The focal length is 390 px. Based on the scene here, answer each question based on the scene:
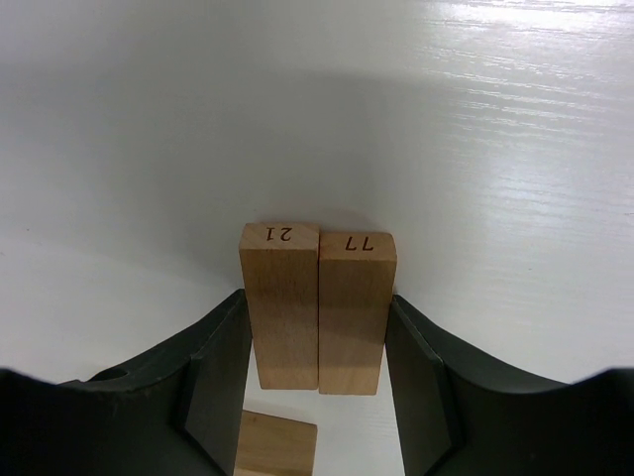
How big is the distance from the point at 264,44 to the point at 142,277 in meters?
0.10

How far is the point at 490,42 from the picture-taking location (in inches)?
3.68

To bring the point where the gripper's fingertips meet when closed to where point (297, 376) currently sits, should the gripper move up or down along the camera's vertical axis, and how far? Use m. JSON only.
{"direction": "down", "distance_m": 0.031}

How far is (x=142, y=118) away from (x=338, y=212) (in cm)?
6.5

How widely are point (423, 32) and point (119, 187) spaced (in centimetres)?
10.4

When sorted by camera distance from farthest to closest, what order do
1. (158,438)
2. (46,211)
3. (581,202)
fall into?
(46,211), (581,202), (158,438)

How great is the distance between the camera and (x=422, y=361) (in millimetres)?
91

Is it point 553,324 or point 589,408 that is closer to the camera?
point 589,408

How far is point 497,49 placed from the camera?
9.4 cm

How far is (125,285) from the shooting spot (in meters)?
0.16

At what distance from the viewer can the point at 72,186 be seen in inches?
5.14

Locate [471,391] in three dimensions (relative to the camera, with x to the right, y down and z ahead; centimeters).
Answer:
(2.4, 2.4, 6.2)

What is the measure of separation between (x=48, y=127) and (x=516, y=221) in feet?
0.49

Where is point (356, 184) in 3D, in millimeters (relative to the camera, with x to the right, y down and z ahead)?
(10, -18, 120)

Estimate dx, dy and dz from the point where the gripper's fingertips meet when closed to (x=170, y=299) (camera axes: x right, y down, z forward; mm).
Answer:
(-60, 2, 11)

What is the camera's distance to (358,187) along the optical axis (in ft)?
0.40

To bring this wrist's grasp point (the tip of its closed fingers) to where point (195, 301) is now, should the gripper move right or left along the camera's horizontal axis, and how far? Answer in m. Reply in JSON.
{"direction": "left", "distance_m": 0.050}

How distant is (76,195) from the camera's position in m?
0.13

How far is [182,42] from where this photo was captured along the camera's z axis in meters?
0.10

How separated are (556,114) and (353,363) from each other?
0.344 ft

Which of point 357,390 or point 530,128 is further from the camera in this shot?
point 357,390

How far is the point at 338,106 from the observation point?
0.11 metres

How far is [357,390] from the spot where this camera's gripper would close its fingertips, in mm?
43

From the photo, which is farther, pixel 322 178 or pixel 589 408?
pixel 322 178

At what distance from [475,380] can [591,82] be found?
0.08m

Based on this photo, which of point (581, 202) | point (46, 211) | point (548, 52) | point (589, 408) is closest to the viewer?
point (589, 408)

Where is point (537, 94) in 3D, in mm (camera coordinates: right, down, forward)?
(55, -38, 100)
